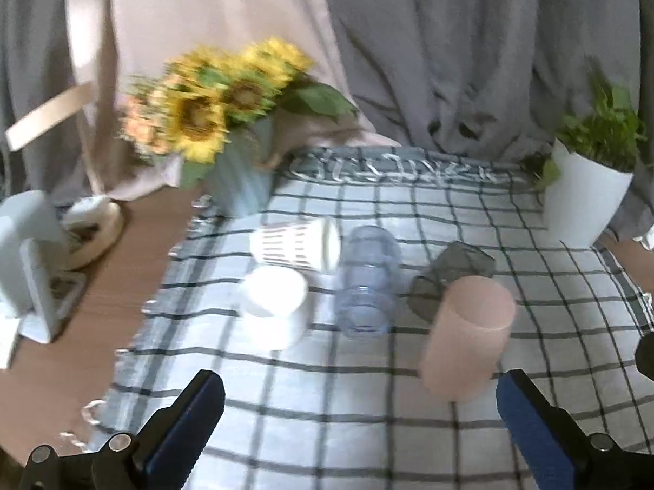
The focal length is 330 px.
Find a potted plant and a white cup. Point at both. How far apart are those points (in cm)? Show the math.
Potted plant: pixel (212, 104), depth ≈ 30.0 cm
White cup: pixel (275, 302), depth ≈ 32.4 cm
Offset across the image ≈ 22.6 cm
Depth offset = 32.4 - 30.0 = 2.4 cm
Distance = sqrt(offset across the image^2 + depth offset^2) = sqrt(22.6^2 + 2.4^2) = 22.7 cm
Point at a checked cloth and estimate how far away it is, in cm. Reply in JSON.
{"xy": [332, 473], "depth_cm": 24.1}
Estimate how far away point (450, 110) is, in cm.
50.3
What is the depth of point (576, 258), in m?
0.43
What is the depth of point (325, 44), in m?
0.46
